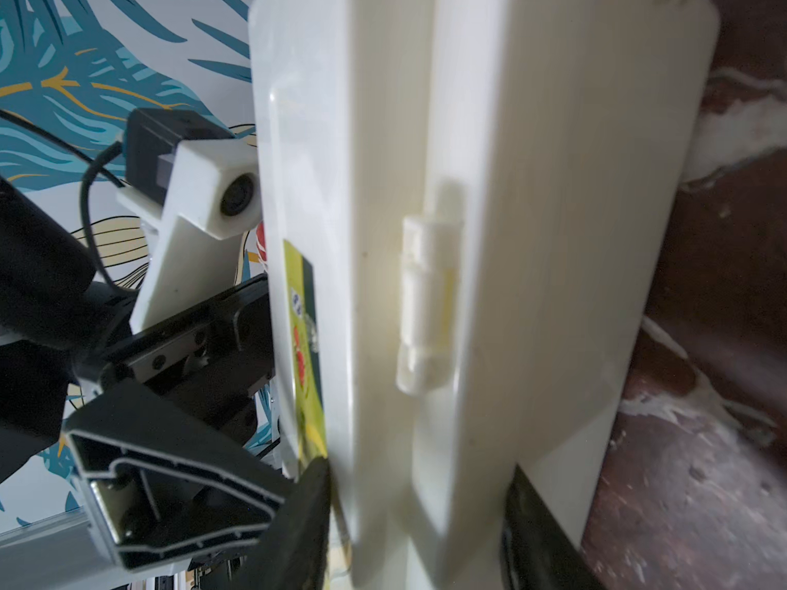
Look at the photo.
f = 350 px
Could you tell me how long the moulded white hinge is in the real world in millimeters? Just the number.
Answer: 31
